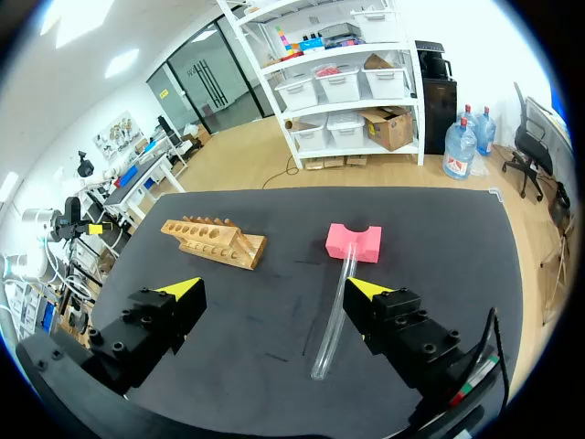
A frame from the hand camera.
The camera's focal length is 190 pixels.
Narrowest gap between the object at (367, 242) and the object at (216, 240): 12.4 centimetres
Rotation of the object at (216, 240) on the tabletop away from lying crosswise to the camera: 17 degrees
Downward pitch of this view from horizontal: 45 degrees
